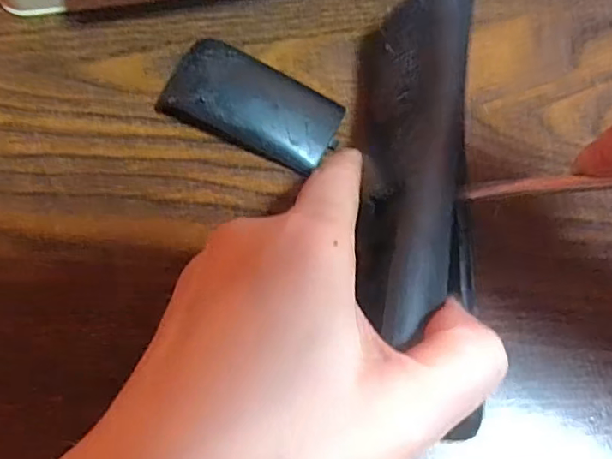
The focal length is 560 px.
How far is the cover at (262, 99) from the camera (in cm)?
21.3
